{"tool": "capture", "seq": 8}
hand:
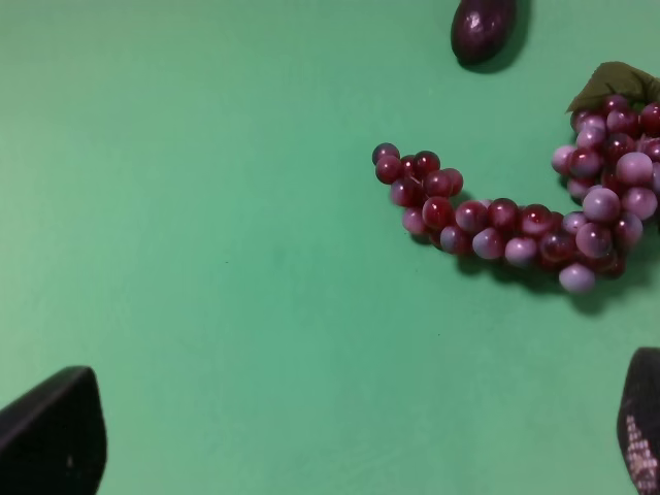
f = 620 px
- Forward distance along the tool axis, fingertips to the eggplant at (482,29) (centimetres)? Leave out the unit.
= 34.5
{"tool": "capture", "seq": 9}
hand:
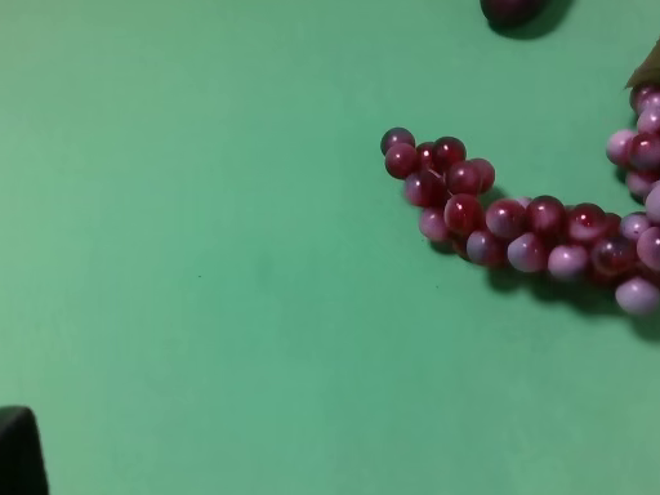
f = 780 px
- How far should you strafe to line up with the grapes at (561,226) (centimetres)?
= right 9.3
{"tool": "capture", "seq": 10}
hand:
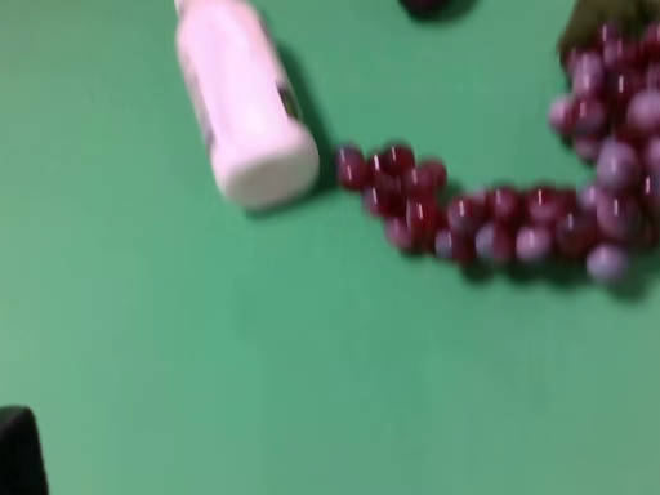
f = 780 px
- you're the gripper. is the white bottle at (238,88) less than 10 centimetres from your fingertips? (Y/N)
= N
